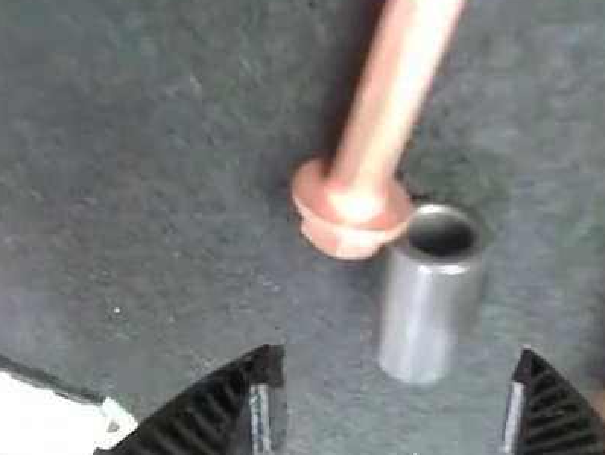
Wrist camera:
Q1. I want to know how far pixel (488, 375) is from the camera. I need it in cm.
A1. 16.0

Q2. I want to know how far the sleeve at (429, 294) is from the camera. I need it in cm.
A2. 13.5

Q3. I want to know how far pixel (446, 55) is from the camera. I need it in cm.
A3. 11.5

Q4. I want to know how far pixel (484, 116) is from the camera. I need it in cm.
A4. 12.0

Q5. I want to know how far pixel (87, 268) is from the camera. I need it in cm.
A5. 17.6

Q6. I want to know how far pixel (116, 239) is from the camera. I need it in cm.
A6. 16.5

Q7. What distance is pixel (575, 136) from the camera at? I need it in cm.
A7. 11.8

